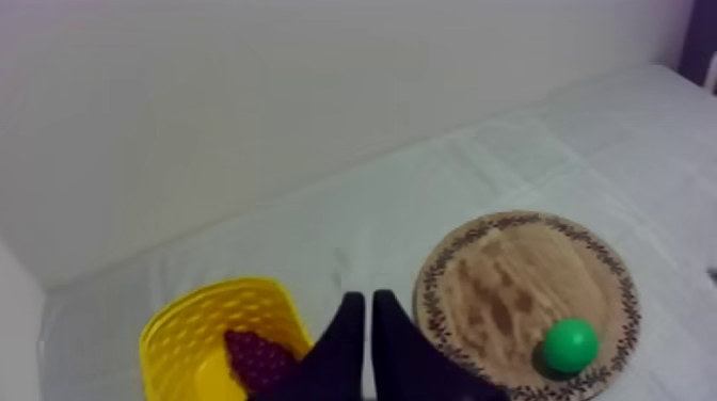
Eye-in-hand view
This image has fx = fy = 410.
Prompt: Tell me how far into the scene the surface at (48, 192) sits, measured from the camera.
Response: Looks like 50.4 cm.

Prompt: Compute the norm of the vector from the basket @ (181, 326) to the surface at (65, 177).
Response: It's about 30.6 cm.

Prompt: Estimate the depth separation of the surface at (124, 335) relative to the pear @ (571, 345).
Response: Roughly 14.8 cm.

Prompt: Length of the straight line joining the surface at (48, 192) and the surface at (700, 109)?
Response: Roughly 136.5 cm.

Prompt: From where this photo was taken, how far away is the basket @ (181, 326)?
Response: 43.8 cm.

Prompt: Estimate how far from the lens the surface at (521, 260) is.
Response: 55.1 cm, roughly.

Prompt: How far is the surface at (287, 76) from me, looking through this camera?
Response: Somewhere near 58.6 cm.

